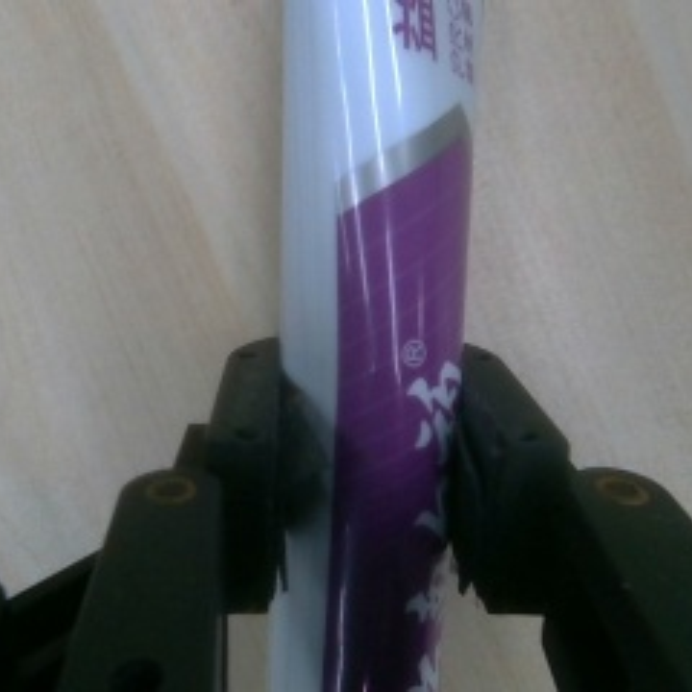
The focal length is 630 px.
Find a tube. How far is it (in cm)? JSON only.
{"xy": [379, 59], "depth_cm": 7.2}
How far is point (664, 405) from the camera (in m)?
0.12
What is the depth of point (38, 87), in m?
0.11
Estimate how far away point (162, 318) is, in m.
0.12
